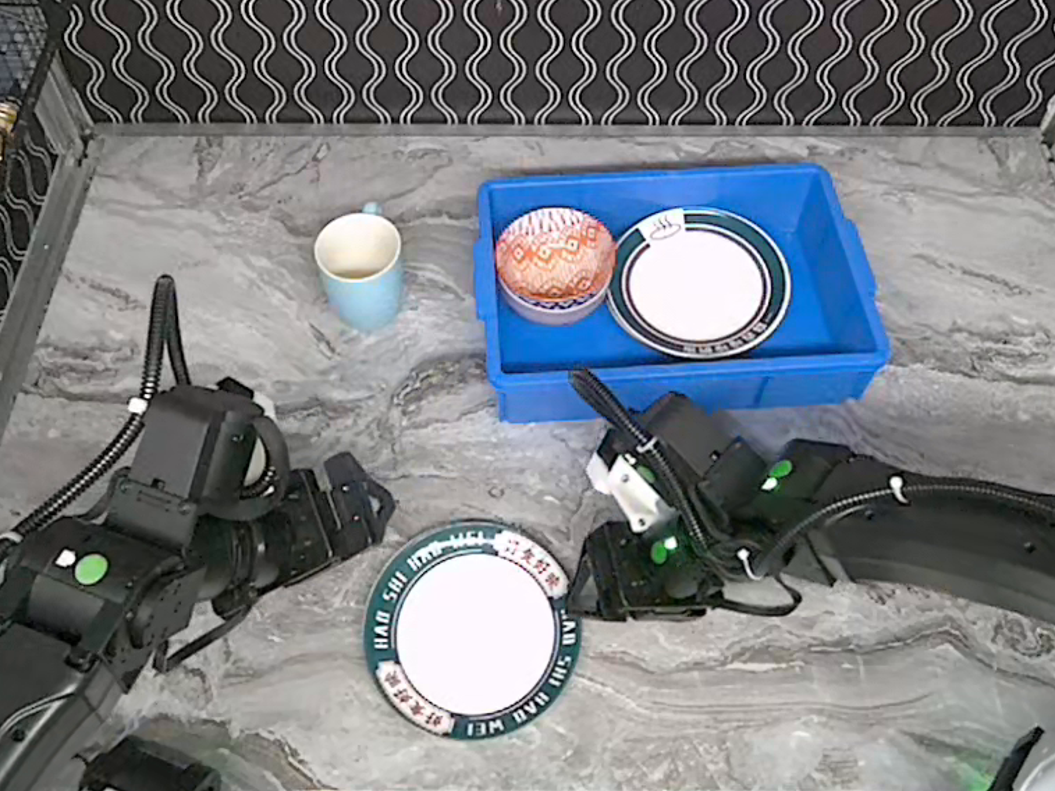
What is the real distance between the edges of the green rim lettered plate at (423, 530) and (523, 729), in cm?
17.8
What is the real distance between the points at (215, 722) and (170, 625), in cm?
33.5
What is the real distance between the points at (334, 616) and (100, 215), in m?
0.535
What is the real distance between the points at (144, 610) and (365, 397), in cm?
49.2
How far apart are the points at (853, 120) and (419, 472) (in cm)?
68.6
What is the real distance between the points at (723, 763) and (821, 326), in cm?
42.8
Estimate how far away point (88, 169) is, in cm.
121.6
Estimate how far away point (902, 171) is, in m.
1.200
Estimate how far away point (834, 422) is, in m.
0.992
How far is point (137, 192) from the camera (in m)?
1.176
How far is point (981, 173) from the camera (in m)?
1.186
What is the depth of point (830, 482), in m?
0.628
